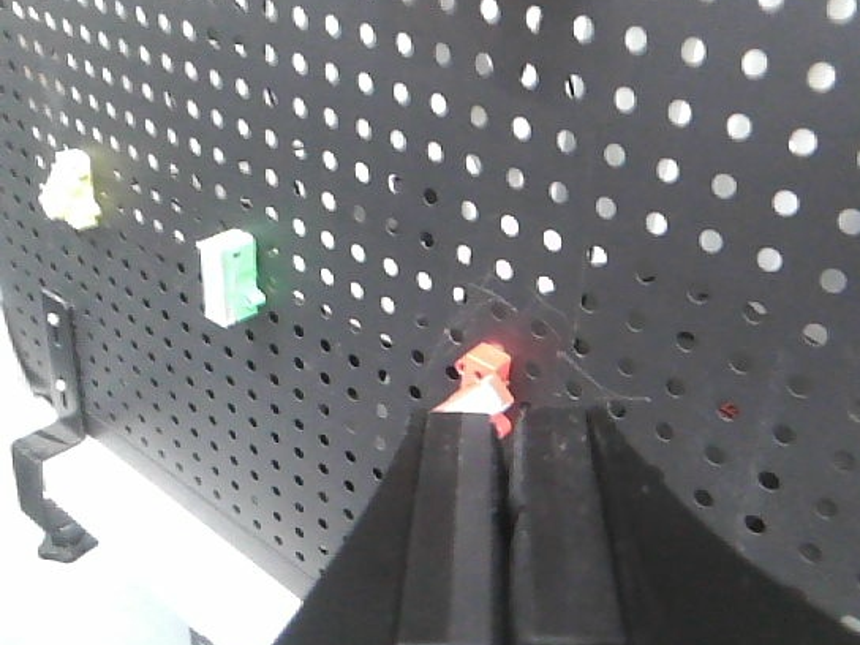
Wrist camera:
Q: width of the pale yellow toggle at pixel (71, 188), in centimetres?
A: The breadth of the pale yellow toggle at pixel (71, 188) is about 2.7 cm.
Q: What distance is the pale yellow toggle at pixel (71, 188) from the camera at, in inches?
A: Seen from the camera, the pale yellow toggle at pixel (71, 188) lies at a depth of 14.9 in.
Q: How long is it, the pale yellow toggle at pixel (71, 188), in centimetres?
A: The longest measurement of the pale yellow toggle at pixel (71, 188) is around 3.7 cm.
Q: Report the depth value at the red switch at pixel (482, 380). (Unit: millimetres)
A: The range from the camera to the red switch at pixel (482, 380) is 255 mm.
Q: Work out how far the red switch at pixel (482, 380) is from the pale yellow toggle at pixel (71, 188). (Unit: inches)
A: A string stretched from the red switch at pixel (482, 380) to the pale yellow toggle at pixel (71, 188) would measure 9.7 in.
